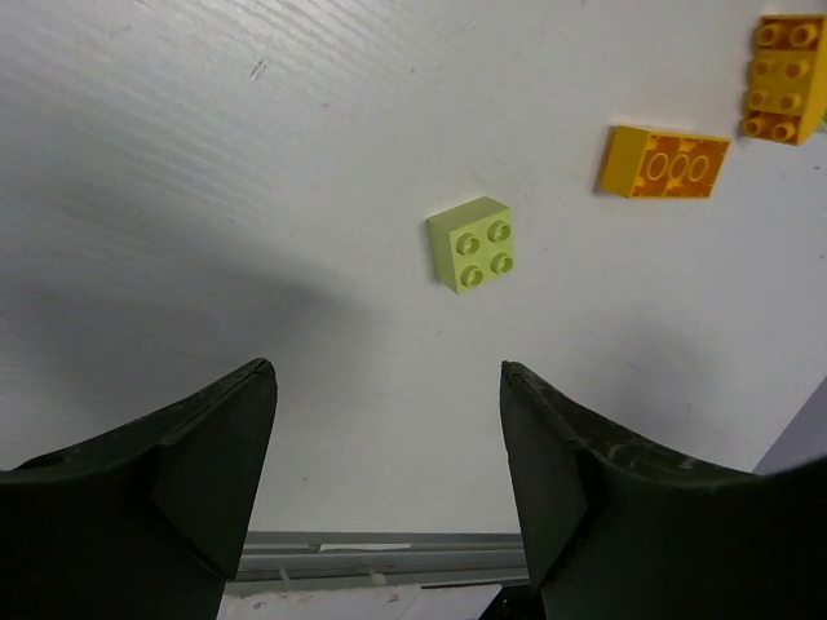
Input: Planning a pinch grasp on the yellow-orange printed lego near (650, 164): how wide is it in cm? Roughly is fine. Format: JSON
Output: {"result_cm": 3}
